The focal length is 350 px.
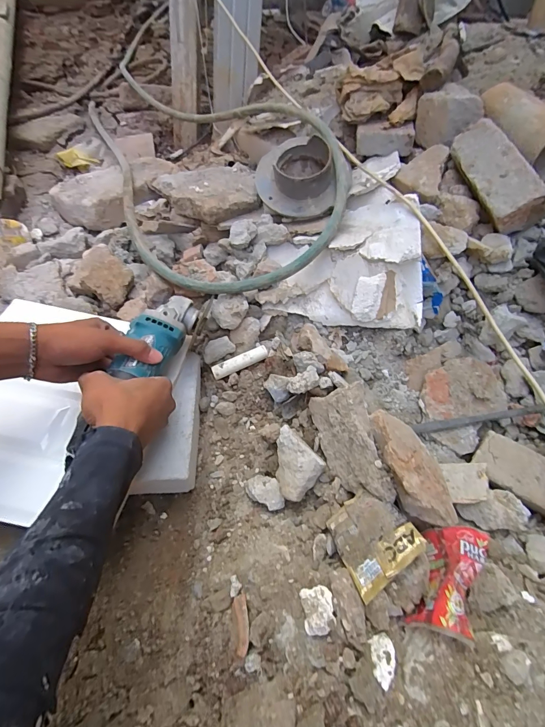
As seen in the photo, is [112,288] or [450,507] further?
[112,288]

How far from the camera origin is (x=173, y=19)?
91.4cm

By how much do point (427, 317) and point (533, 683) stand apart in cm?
43.4

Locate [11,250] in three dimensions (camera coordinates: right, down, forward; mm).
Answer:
(-523, -231, 743)

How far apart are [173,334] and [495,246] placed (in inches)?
19.85

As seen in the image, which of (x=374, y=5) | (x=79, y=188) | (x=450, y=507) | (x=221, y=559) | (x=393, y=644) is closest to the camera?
(x=393, y=644)

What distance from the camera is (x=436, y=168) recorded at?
0.579 meters

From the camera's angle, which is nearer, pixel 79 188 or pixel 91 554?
pixel 91 554

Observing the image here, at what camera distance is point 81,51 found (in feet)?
4.944

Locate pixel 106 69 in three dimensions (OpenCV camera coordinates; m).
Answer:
(-0.616, -1.106, 1.325)

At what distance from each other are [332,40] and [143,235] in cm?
98.3

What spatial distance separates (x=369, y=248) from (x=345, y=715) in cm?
54.9

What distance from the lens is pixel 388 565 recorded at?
0.366m

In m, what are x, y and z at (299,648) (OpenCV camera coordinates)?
(0.029, 0.281, 0.361)

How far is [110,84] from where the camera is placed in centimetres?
126.6

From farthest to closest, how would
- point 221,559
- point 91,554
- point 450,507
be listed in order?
point 221,559 → point 450,507 → point 91,554

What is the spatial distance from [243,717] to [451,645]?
0.212 m

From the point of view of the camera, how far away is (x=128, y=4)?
1.792 metres

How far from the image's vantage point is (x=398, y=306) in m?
0.539

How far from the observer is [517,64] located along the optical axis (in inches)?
27.54

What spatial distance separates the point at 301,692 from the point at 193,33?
1337 millimetres

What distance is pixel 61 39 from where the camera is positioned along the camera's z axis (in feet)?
5.037
